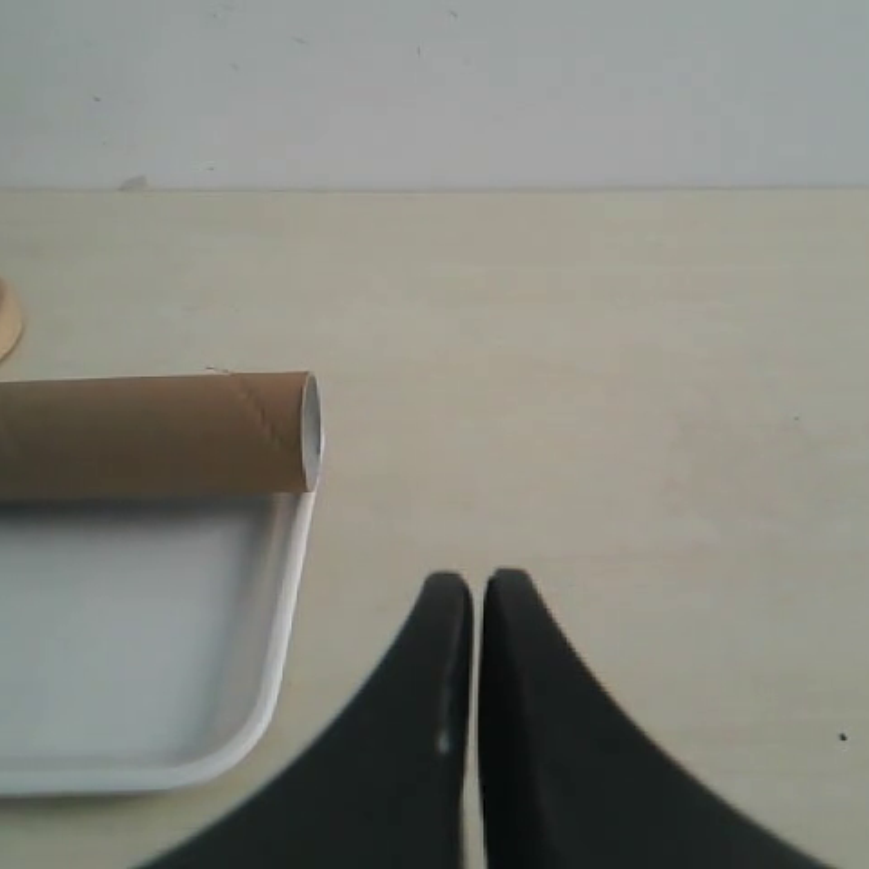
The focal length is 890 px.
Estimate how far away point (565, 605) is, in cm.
34.5
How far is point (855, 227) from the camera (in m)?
0.625
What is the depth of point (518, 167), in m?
0.653
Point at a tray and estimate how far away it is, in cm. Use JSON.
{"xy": [100, 643], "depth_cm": 32.9}
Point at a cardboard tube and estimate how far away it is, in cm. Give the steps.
Pixel: (229, 433)
Edges: (113, 378), (116, 496)
Size in pixels = sqrt((116 - 113)^2 + (496 - 378)^2) = 118 px
Actual size ≈ 4.7 cm
Depth = focal length * actual size / size in pixels = 890 * 4.7 / 118 = 35.4 cm
